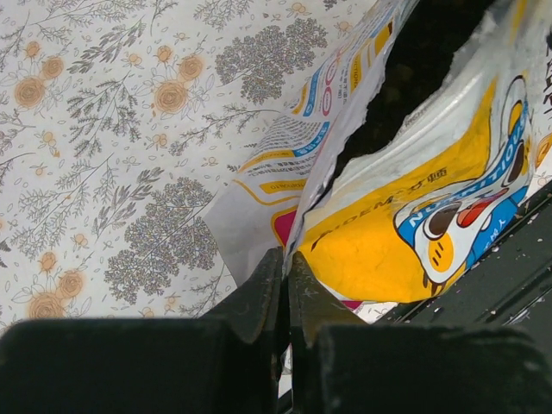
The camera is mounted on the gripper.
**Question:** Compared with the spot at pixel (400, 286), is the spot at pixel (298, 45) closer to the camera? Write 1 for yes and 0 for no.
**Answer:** 0

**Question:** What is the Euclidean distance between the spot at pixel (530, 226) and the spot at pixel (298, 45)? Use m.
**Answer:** 0.311 m.

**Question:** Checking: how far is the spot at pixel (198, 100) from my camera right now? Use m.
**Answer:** 0.429 m.

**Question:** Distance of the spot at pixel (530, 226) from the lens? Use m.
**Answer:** 0.356 m.

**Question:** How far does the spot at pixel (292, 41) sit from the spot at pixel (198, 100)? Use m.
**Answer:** 0.126 m.

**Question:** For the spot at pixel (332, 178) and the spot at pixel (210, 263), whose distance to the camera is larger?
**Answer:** The spot at pixel (210, 263).

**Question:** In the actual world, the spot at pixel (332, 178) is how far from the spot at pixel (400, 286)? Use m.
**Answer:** 0.093 m.

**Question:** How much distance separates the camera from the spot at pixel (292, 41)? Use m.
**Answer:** 0.422 m.

